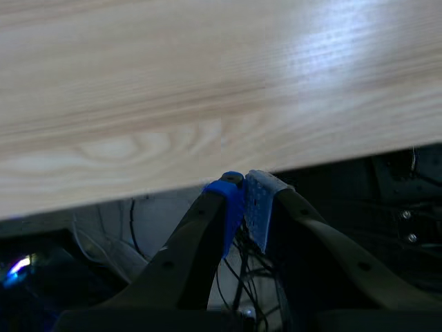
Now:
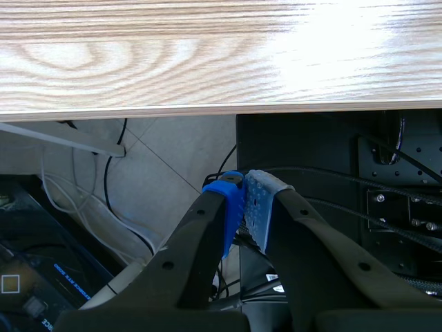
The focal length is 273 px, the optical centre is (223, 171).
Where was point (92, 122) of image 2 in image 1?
hidden
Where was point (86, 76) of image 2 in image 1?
[133, 164]
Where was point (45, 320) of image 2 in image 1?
out of view
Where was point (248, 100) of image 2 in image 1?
[273, 165]
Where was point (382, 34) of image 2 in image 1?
[381, 90]
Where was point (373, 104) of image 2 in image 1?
[385, 151]
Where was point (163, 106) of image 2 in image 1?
[201, 180]
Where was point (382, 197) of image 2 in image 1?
[408, 213]
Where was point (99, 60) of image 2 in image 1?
[142, 149]
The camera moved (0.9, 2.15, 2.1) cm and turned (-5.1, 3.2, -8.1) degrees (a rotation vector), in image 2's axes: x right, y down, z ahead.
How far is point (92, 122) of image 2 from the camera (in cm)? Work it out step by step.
Match in image 1: hidden, so can't triangulate
Depth ≈ 87.3 cm
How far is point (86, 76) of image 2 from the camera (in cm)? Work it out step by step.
Match in image 1: (133, 164)
Lens distortion: small
With the camera's turn undone = (133, 164) rotated by (5.1, -3.2, 8.1) degrees = (119, 125)
Disparity in y = 125 - 76 = 49 px
Pixels from centre = 125 - 171 = -46 px
Depth = (focal length × move down - pixels from centre × move ahead) / disparity = (273 × 2.15 - (-46) × 2.1) / 49 = (586.95 - (-96.6)) / 49 = 683.55 / 49 = 13.9 cm
